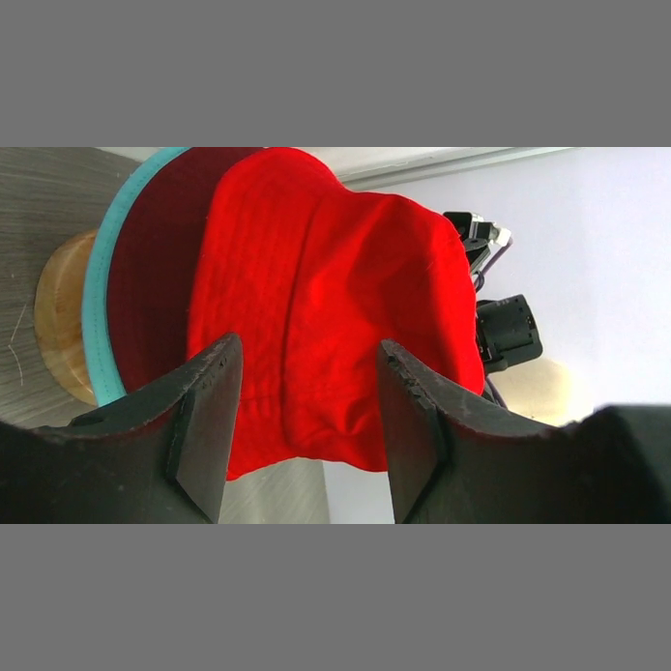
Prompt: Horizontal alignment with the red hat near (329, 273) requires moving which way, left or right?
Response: I'd say right.

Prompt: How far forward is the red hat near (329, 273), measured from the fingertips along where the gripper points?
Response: About 6.9 cm along the axis.

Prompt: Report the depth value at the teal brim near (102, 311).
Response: Roughly 22.7 cm.

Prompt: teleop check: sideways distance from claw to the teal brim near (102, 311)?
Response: Probably 11.3 cm to the left.

